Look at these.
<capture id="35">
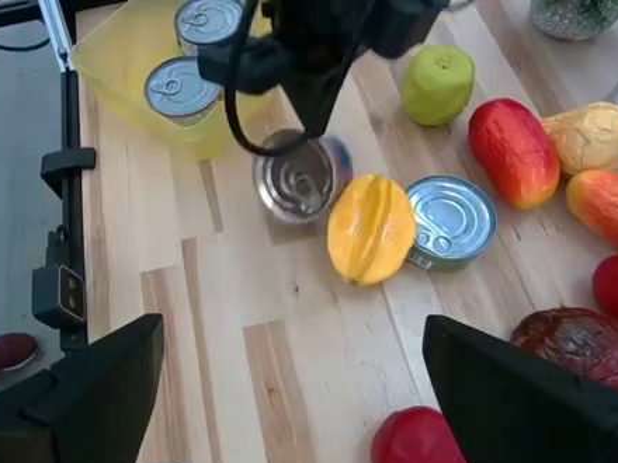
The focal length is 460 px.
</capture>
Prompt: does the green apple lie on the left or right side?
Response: right

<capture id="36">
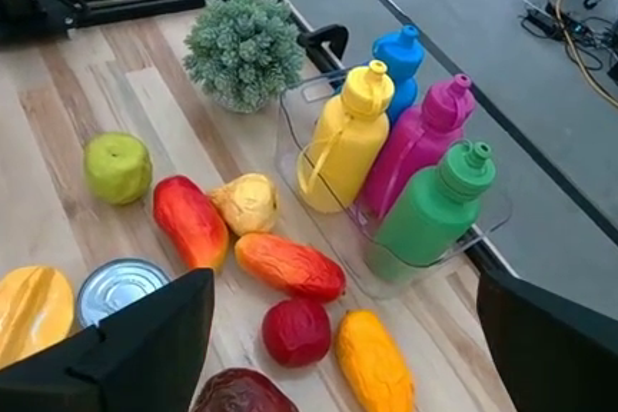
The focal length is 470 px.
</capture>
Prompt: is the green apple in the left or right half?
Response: left

